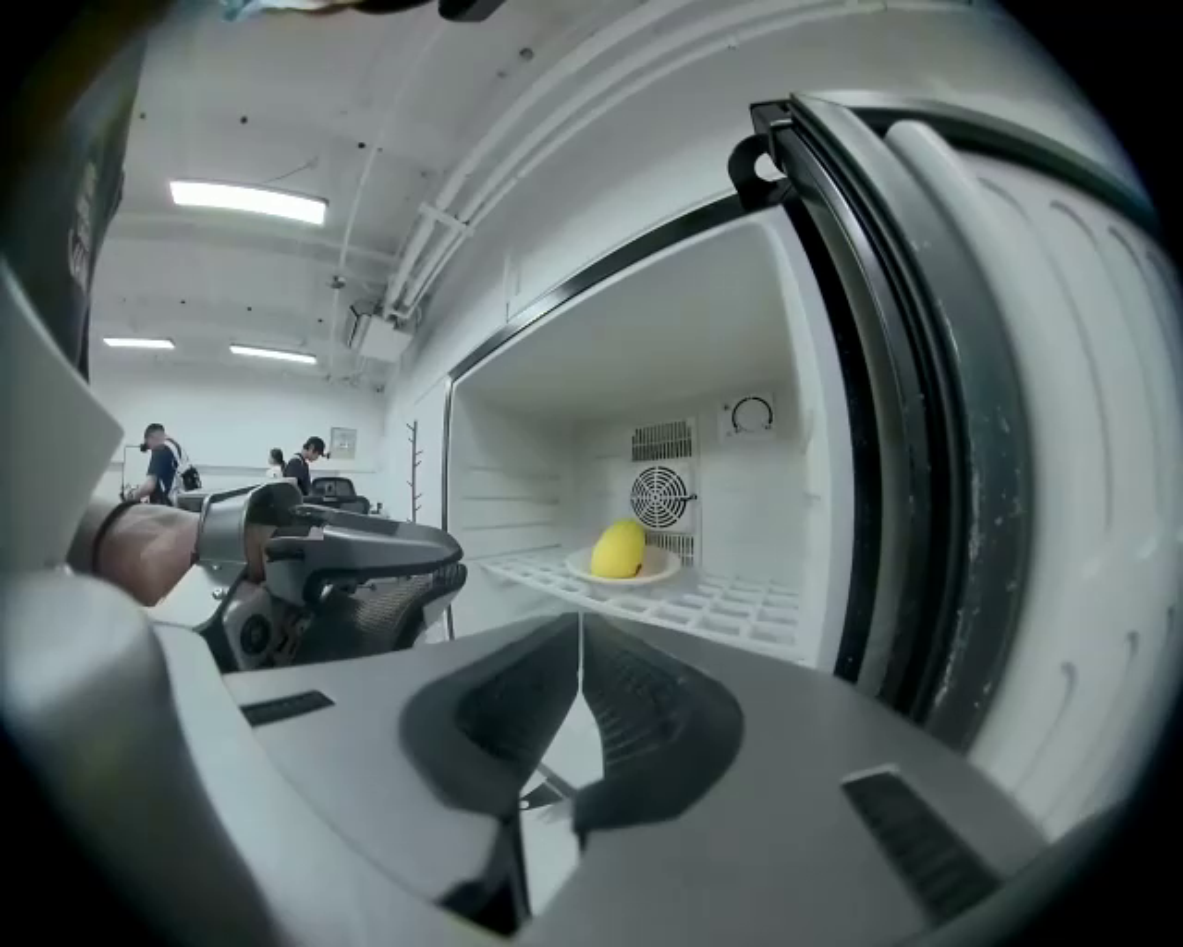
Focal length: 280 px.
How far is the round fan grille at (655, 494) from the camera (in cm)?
37.8
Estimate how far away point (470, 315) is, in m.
1.899
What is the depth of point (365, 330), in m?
2.504
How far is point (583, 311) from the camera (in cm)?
19.9
